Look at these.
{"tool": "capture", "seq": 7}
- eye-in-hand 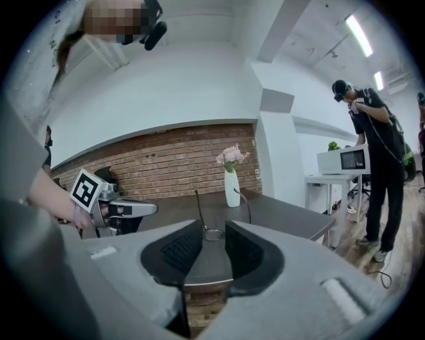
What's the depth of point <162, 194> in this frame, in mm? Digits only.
920
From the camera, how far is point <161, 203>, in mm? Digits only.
711
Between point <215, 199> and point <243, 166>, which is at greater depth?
point <243, 166>
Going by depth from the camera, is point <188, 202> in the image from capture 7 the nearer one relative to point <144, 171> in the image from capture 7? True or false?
True.
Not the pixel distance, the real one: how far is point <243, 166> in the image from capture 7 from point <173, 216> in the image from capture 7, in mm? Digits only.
792
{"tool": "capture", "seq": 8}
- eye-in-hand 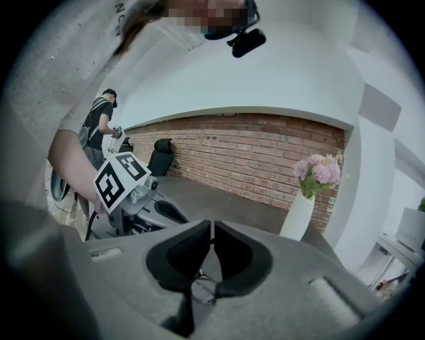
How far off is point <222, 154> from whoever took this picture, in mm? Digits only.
878
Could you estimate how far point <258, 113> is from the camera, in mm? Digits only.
729
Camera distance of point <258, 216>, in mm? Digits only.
472
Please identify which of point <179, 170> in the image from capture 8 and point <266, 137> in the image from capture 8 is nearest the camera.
point <266, 137> in the image from capture 8
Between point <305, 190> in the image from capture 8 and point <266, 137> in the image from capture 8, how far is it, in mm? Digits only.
588
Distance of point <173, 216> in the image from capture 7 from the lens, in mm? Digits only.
465
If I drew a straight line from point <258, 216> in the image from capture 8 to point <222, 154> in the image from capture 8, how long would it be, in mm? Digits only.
579
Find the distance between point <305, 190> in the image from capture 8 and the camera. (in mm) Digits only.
224
